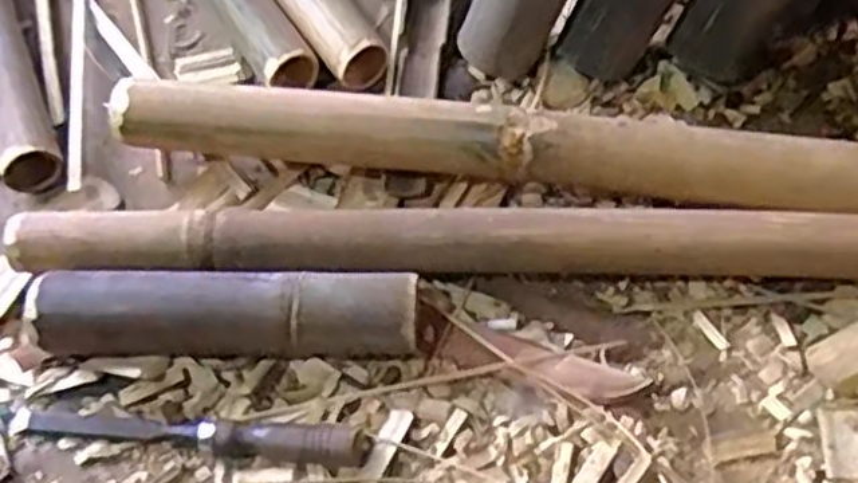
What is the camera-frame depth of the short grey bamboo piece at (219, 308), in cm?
63.6
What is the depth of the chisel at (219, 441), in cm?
60.7
